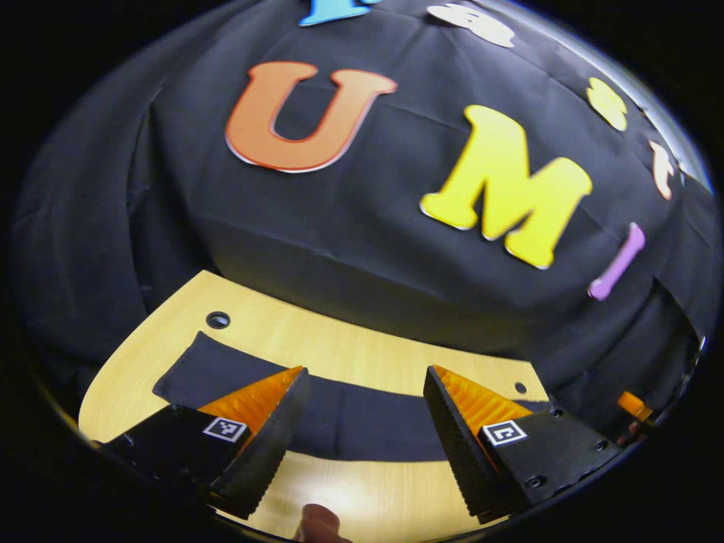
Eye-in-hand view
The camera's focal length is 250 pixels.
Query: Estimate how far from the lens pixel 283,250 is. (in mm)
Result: Estimated at 509 mm.
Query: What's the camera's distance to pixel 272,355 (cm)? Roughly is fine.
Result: About 44 cm.
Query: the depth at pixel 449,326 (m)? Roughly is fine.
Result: The camera is 0.59 m from pixel 449,326.
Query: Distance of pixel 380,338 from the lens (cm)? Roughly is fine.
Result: 61 cm from the camera.
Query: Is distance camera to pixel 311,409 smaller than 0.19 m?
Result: No
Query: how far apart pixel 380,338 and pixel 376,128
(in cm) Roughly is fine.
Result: About 55 cm.
